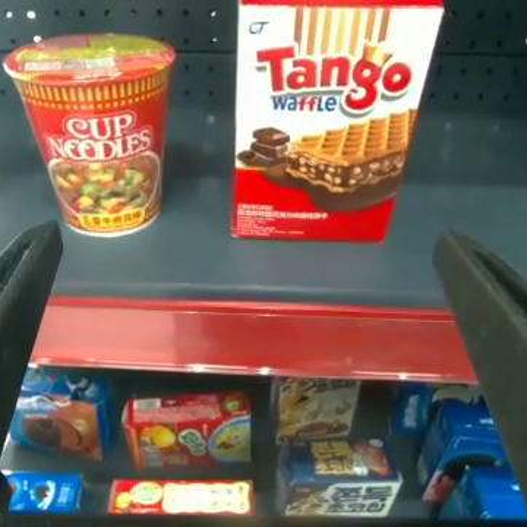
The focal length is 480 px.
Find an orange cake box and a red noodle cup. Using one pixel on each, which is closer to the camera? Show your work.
Orange cake box: at (142, 496), depth ≈ 50.3 cm
Red noodle cup: at (90, 78), depth ≈ 23.9 cm
Depths: 23.9 < 50.3
Closer to the camera: red noodle cup
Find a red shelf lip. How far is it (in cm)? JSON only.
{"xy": [172, 335], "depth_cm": 26.5}
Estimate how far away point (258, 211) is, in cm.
29.2
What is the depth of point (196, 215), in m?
0.325
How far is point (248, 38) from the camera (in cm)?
23.2
